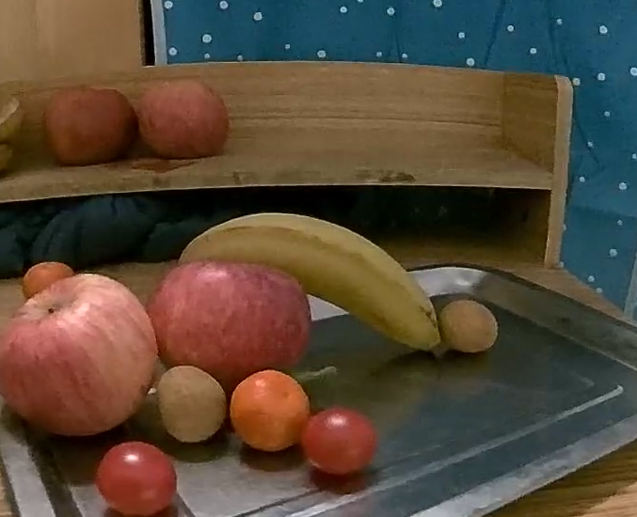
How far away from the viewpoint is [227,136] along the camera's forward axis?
50.4 centimetres

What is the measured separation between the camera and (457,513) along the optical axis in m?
0.19

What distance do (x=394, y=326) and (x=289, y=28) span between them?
33.2 cm

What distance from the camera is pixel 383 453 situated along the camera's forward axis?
0.25 meters

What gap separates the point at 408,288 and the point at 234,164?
7.71 inches

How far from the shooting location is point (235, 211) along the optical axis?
48.6cm

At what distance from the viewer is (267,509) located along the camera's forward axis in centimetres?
21.7

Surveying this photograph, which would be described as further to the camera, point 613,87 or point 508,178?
point 613,87

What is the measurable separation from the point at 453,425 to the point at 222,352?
97mm

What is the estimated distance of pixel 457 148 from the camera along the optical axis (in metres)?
0.55

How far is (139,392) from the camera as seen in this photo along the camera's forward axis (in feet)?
0.81

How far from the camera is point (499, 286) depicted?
41.1 cm

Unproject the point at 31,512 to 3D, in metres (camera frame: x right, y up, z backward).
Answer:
(-0.086, -0.075, -0.186)

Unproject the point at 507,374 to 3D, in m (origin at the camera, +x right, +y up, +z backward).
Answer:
(0.090, -0.051, -0.317)

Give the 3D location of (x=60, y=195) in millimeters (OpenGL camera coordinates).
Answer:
(-169, 46, -444)

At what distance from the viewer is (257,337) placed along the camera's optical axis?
10.58 inches

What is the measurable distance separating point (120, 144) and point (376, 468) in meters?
0.33

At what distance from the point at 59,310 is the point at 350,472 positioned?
0.394 ft

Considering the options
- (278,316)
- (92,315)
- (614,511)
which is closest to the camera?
(614,511)

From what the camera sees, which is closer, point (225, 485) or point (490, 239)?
point (225, 485)

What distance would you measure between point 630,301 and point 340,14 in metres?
0.36

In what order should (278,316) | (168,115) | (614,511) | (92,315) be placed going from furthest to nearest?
(168,115) → (278,316) → (92,315) → (614,511)

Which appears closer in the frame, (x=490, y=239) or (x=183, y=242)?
(x=183, y=242)
